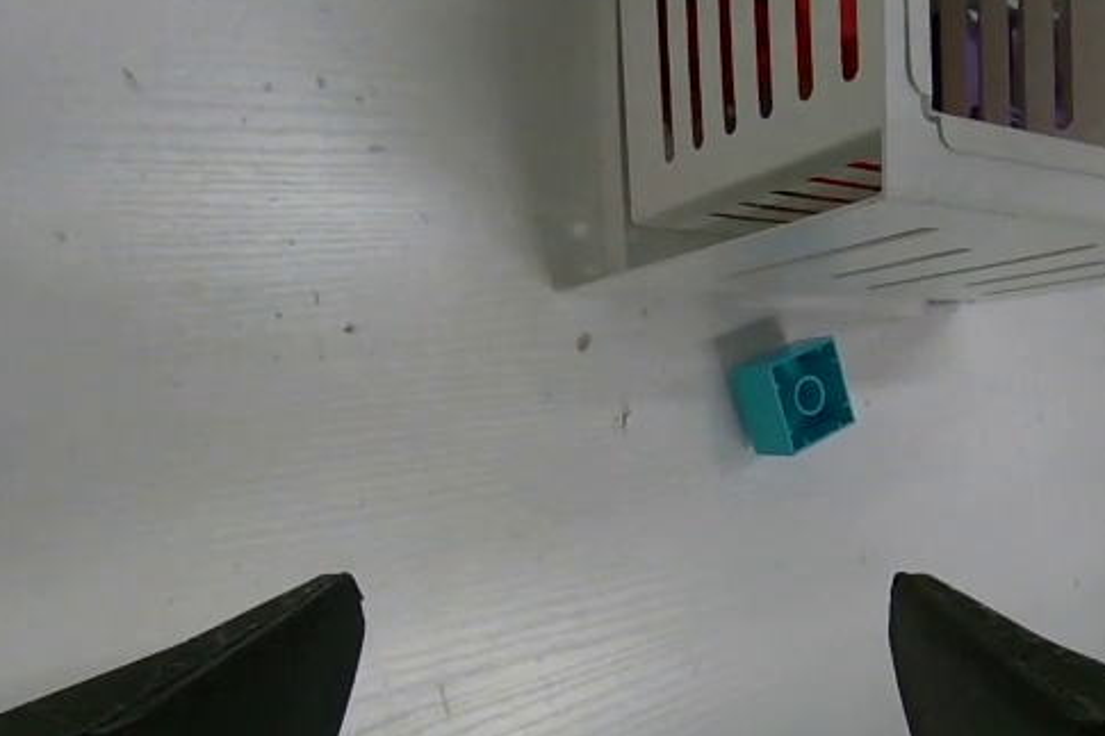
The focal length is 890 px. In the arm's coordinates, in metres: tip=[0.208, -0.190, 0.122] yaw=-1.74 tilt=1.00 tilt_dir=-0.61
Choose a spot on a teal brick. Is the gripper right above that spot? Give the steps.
Teal brick: pixel (794, 395)
Going straight down, the gripper lands at: (404, 547)
Offset right in the image ≈ 0.124 m
Offset up in the image ≈ 0.045 m
Image right, in the arm's axes = (cos(yaw), sin(yaw)) = (cos(-1.74), sin(-1.74)) = (-0.168, -0.986)
Image up, in the arm's axes = (-sin(yaw), cos(yaw)) = (0.986, -0.168)
Move = offset right × image right + offset up × image up = 0.124 × (-0.168, -0.986) + 0.045 × (0.986, -0.168) = (0.024, -0.130) m
Goal = tip + move = (0.208, -0.190) + (0.024, -0.130) = (0.232, -0.320) m
Length of the move = √(0.024² + (-0.130)²) = 0.132 m
Lined up (within 0.02 m)? 0.132 ≥ 0.02, so no
